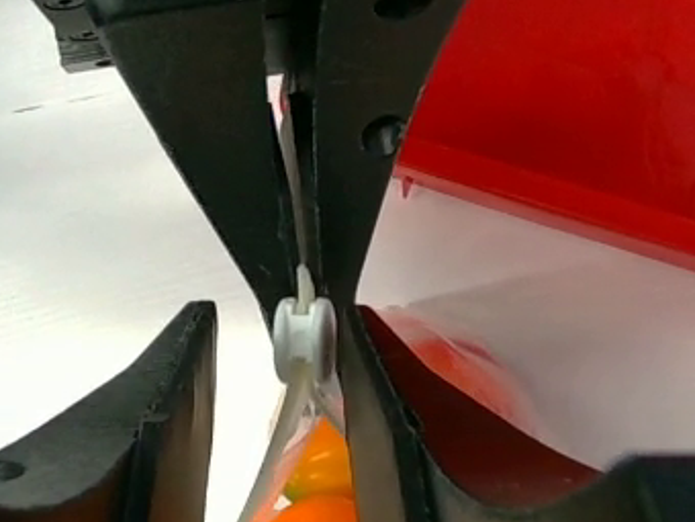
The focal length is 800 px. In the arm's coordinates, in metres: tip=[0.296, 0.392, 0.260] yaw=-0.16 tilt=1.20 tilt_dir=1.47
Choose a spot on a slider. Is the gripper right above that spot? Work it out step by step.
Slider: at (307, 334)
Going straight down, the gripper lands at: (283, 330)
Offset right in the picture ≈ 0.005 m
Offset up in the picture ≈ 0.000 m
Picture right, in the arm's axes = (cos(yaw), sin(yaw)) = (cos(-0.16), sin(-0.16)) = (0.987, -0.159)
Picture up, in the arm's axes = (-sin(yaw), cos(yaw)) = (0.159, 0.987)
Move = offset right · picture right + offset up · picture up = 0.005 · (0.987, -0.159) + 0.000 · (0.159, 0.987) = (0.005, -0.001) m
New position = tip + move = (0.296, 0.392) + (0.005, -0.001) = (0.301, 0.391) m
Length of the move = √(0.005² + (-0.001)²) = 0.005 m
Lined up (within 0.02 m)? 0.005 < 0.02, so yes
